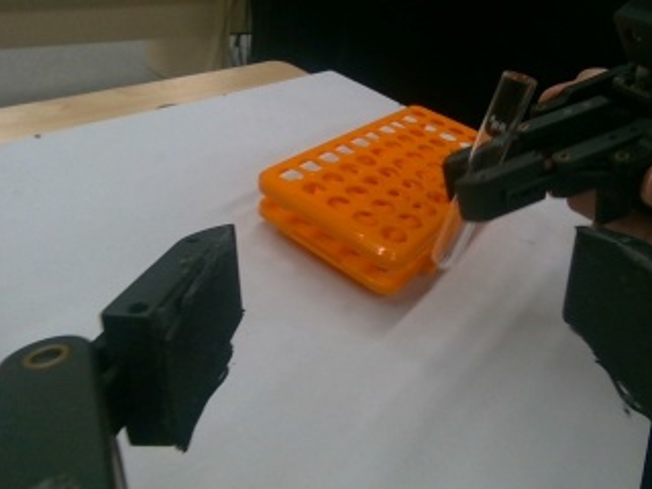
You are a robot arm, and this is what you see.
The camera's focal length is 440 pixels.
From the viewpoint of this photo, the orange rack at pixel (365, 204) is 308 millimetres away.
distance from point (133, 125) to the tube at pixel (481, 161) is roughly 354 millimetres
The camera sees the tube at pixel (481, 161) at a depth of 199 millimetres.
